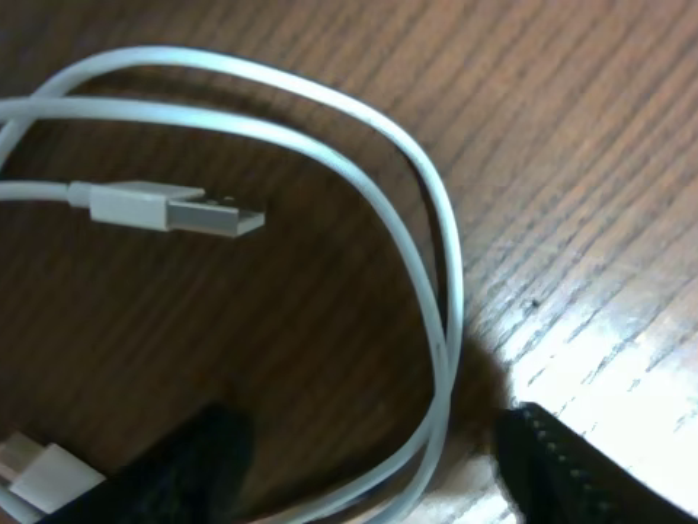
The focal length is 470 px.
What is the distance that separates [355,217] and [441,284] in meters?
0.022

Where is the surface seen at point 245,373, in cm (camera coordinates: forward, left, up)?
(9.6, 2.1, -2.2)

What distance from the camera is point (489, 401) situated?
9.8cm

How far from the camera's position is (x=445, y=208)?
3.54 inches

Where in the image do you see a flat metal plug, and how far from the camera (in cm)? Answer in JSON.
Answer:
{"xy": [175, 211], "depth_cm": 8.4}

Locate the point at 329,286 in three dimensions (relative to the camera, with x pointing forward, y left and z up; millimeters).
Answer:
(94, 4, -5)

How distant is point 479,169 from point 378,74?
26mm

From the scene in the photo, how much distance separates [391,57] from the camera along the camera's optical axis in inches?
3.42

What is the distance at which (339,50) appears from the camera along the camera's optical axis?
87 millimetres

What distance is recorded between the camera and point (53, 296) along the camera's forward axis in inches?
3.67

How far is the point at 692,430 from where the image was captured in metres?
0.100

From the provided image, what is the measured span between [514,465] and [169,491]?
0.209 ft

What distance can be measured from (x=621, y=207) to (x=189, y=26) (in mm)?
89

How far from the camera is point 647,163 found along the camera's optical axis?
9.0 cm

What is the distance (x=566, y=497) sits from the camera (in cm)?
7.1

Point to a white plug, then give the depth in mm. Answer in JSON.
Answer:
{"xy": [44, 466], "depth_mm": 98}
